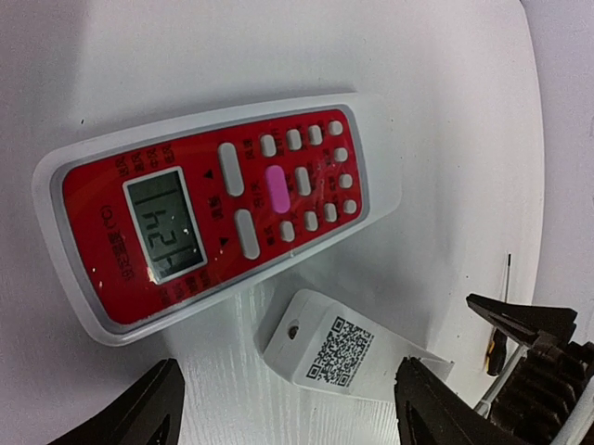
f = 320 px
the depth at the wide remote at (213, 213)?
I'd say 8.3cm.

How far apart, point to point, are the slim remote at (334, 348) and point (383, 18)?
They're about 16.7cm apart.

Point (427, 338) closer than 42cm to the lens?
Yes.

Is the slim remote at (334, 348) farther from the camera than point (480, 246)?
No.

